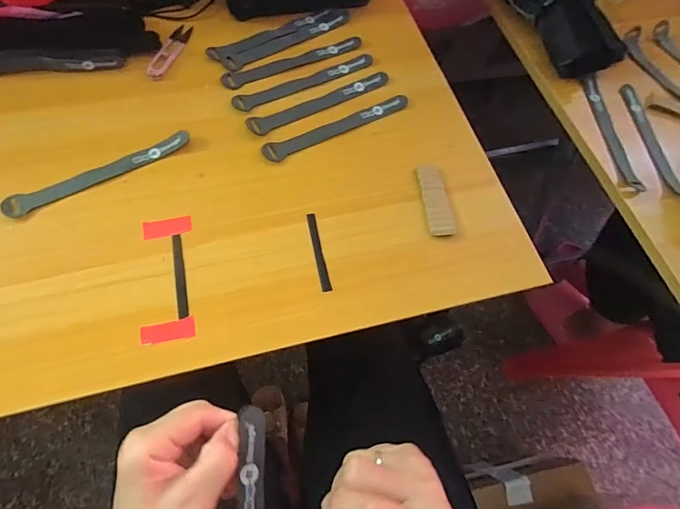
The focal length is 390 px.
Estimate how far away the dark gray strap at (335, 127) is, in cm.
46.0
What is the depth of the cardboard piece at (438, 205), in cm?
42.0
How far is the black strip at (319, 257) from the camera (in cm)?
39.5
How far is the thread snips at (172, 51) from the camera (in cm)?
48.7
